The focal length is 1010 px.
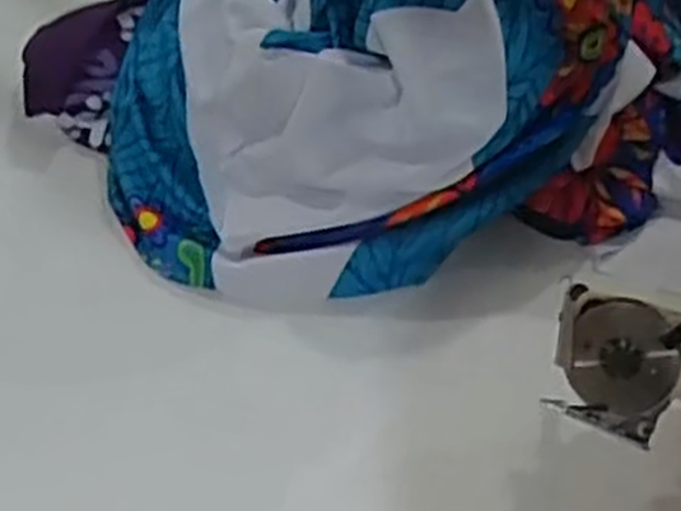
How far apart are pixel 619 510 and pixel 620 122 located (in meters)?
0.248

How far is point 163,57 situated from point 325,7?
0.151 metres

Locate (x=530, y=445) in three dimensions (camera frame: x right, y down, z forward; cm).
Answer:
(11.9, 11.9, 64.2)

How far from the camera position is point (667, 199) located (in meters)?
0.701

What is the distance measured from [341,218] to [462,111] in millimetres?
114

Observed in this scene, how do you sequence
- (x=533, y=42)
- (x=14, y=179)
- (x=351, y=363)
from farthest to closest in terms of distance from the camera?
(x=14, y=179), (x=351, y=363), (x=533, y=42)

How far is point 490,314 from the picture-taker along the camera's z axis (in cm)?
69.5

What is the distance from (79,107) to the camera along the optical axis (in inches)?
32.22

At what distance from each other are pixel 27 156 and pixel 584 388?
19.20 inches

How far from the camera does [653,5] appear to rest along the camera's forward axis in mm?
678

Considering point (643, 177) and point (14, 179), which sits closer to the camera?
point (643, 177)

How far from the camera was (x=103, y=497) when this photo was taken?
0.665 metres

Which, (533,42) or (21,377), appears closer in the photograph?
(533,42)

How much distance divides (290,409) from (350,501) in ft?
0.234

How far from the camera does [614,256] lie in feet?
2.289

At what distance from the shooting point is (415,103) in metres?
0.650

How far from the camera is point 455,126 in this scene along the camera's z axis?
0.640m

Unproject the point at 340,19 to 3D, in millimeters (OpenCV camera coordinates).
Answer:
(0, -160, 679)

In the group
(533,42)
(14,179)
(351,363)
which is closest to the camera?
(533,42)

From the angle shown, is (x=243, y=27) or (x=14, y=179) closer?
(x=243, y=27)

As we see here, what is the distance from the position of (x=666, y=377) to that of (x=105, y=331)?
0.380 metres

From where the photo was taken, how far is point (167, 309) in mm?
729

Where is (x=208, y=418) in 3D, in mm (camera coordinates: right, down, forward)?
(-87, 106, 676)
